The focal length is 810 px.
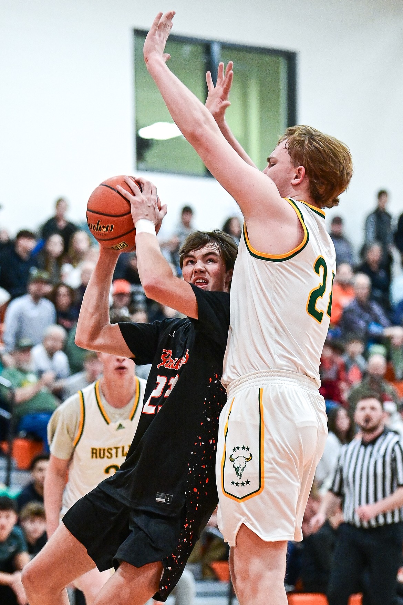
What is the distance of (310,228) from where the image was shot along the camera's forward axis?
3.37 m

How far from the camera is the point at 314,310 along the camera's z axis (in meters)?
3.35

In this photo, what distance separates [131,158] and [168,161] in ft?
2.61

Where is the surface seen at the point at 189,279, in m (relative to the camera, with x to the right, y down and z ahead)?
(-0.05, -0.11, 3.82)

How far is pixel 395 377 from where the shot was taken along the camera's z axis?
13.7 m

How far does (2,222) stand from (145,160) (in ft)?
10.6

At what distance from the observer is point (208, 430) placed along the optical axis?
3.57 m

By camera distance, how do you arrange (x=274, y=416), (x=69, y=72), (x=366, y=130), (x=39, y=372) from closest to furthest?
(x=274, y=416) → (x=39, y=372) → (x=69, y=72) → (x=366, y=130)

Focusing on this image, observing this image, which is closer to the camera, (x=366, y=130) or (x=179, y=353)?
(x=179, y=353)

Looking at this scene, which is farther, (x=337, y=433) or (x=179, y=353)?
(x=337, y=433)

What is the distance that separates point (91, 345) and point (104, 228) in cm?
57

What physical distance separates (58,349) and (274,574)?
25.0 feet

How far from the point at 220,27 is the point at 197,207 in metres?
3.76

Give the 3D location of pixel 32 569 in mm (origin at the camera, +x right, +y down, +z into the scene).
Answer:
(-741, 1172, 3574)

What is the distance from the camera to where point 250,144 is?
55.6 feet

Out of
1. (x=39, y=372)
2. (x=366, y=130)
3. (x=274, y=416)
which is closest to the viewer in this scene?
(x=274, y=416)

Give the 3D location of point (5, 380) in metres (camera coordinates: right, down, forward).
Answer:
(-2.24, 0.89, 9.28)

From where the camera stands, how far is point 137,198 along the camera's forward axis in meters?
3.68

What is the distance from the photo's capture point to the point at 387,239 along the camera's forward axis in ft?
55.3

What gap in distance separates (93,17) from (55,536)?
13182 mm

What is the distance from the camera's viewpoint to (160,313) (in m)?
12.1

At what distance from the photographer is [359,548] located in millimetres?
7730

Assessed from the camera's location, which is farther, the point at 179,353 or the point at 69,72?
the point at 69,72
